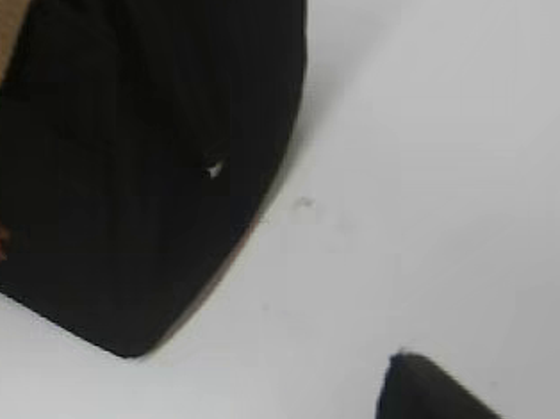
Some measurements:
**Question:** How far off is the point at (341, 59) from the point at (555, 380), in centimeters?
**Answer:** 17.6 cm

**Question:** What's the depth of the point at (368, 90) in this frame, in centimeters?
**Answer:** 42.7 cm

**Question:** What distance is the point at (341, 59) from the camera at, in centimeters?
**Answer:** 43.4 cm

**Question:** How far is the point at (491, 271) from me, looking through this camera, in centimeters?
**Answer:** 38.7 cm

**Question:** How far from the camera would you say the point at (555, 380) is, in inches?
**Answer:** 14.4 in

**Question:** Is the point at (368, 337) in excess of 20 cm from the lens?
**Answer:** yes

